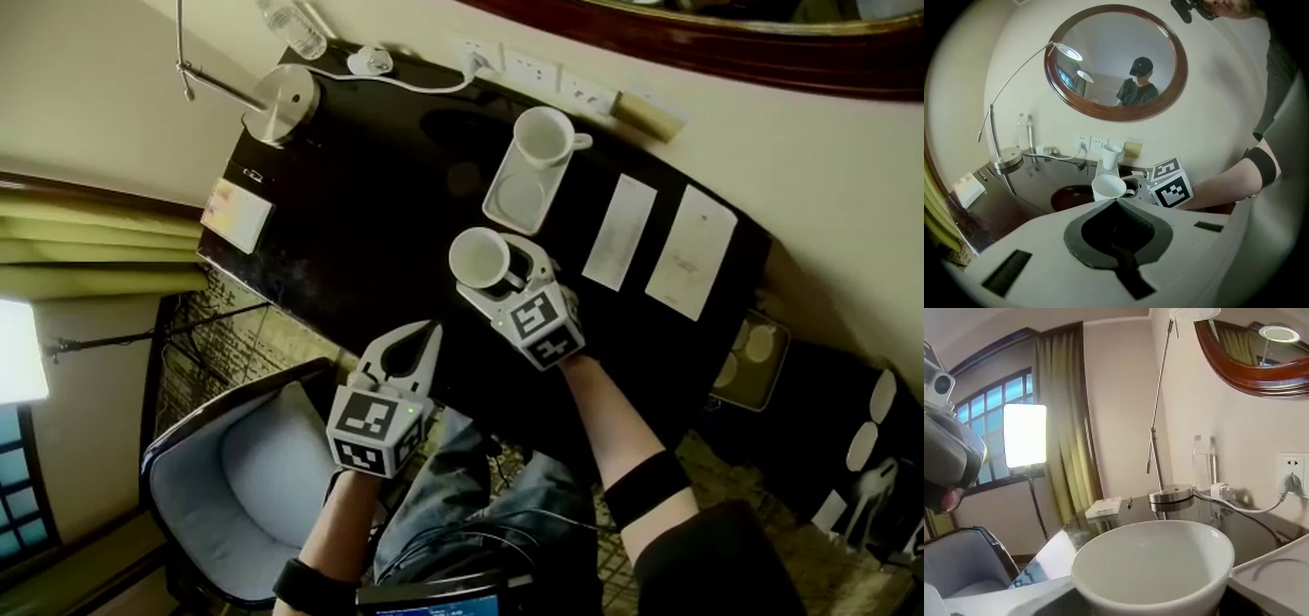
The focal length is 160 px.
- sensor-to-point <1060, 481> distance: 1.43 metres
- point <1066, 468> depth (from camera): 1.41 metres
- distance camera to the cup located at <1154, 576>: 0.09 metres
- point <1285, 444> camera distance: 0.22 metres
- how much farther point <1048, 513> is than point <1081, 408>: 0.21 metres
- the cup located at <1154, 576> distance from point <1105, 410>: 1.30 metres
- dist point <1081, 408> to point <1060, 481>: 0.63 metres
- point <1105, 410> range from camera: 1.30 metres
